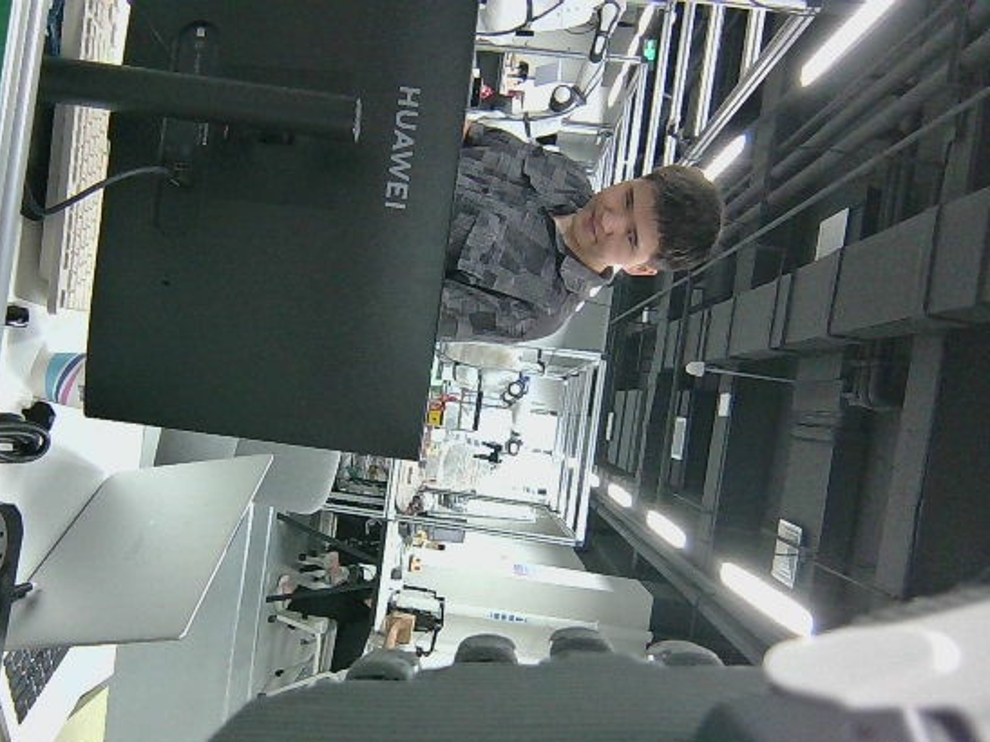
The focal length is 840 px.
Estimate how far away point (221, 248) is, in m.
0.76
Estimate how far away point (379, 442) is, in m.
0.77
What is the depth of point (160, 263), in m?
0.77
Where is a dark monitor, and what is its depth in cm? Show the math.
Pixel: (285, 201)
Opposite edges: (118, 188), (448, 231)
Apparent size = √((448 − 118)² + (231 − 188)²) = 333 px
Actual size ≈ 30.4 cm
Distance = focal length × actual size / apparent size = 840 × 30.4 / 333 = 76.7 cm
